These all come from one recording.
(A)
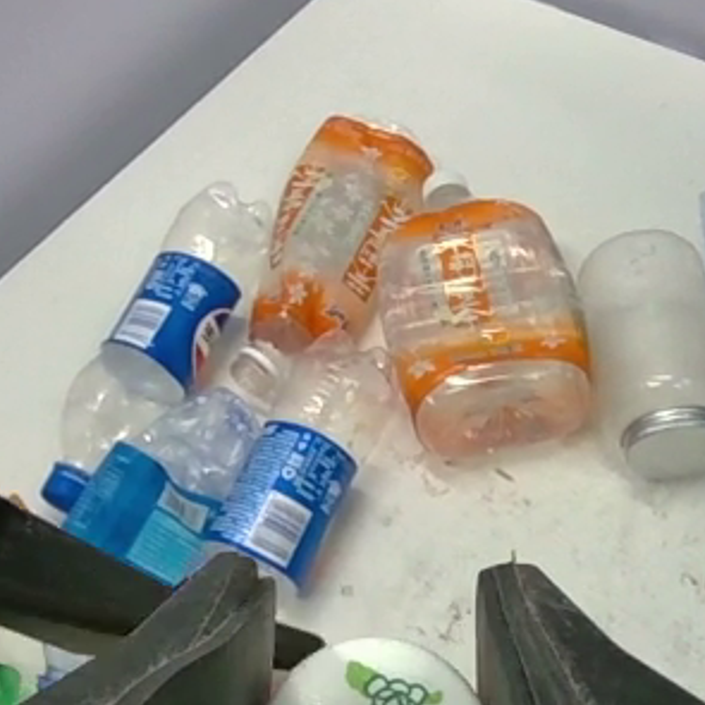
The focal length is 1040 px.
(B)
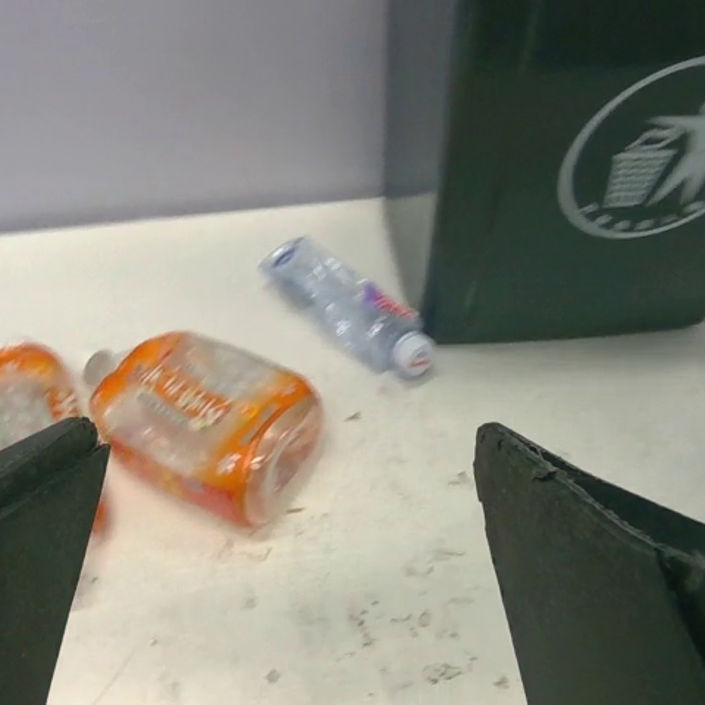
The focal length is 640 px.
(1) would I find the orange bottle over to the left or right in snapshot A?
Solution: right
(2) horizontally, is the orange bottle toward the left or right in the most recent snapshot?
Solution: left
